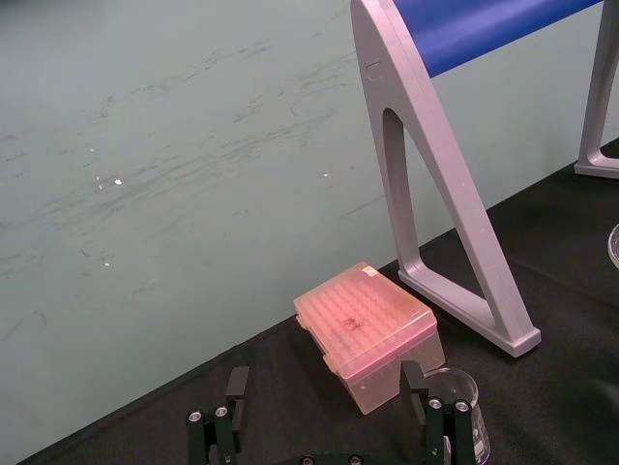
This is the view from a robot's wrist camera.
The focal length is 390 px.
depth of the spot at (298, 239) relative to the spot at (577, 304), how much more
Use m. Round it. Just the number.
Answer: 0.45
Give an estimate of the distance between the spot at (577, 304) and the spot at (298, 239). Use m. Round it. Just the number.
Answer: 0.50
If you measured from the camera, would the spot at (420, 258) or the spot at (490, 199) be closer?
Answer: spot at (420, 258)
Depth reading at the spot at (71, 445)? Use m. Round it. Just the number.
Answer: 0.39
